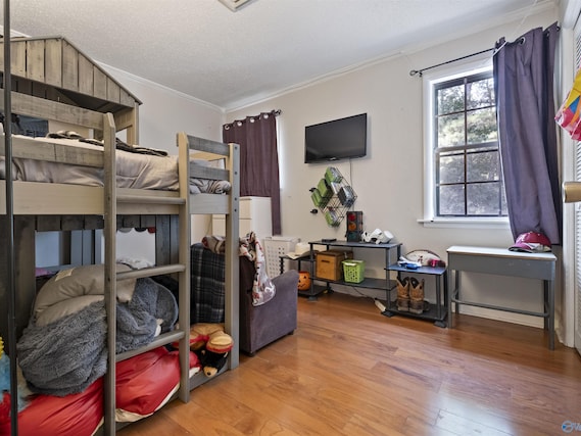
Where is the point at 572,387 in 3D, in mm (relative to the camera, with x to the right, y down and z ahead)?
(1449, 874, 1579)

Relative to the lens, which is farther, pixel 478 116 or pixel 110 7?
pixel 478 116

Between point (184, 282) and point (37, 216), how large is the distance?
0.68 m

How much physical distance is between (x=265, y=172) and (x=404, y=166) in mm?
1717

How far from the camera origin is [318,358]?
1856 millimetres

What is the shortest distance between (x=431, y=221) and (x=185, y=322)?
2375 mm

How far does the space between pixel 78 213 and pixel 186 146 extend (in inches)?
22.5

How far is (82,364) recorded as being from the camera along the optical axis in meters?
1.07

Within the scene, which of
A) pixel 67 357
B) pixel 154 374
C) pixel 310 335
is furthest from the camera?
pixel 310 335

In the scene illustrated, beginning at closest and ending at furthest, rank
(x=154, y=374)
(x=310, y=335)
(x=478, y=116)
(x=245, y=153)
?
(x=154, y=374) → (x=310, y=335) → (x=478, y=116) → (x=245, y=153)

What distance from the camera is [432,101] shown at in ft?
9.48

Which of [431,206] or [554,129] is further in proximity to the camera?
[431,206]

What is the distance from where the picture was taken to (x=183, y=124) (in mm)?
3893

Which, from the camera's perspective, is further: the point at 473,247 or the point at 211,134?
the point at 211,134

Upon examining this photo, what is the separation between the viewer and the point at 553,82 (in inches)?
88.6

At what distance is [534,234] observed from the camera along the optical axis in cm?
226

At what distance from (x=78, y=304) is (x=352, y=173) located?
9.14 ft

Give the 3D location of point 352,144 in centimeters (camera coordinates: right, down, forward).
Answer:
(67, -81, 323)

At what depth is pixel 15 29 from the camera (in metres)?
2.41

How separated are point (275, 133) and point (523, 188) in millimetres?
2614

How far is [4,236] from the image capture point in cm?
113

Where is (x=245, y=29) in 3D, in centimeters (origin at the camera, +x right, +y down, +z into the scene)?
(-40, -168, 257)

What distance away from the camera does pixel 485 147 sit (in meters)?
2.70
